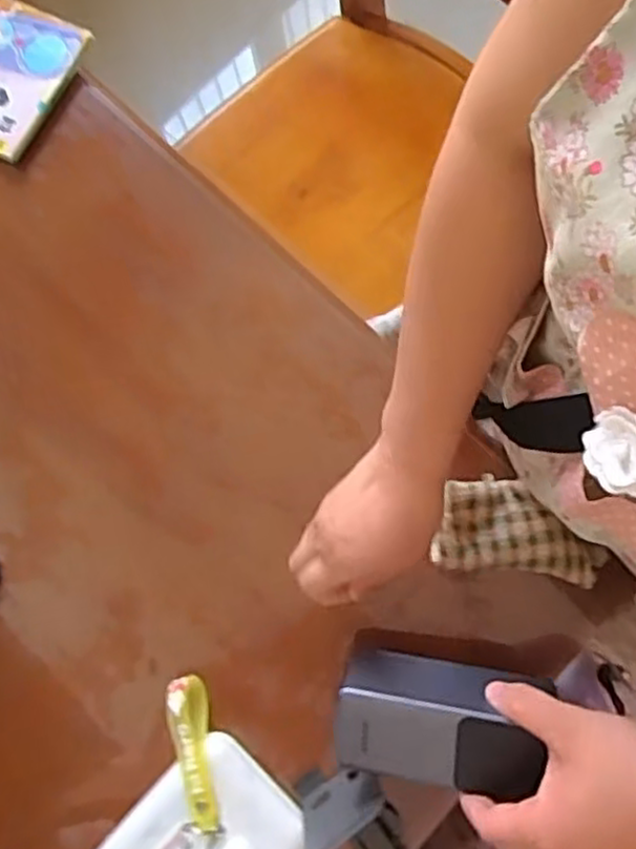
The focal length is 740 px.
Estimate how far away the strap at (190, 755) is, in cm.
48.6
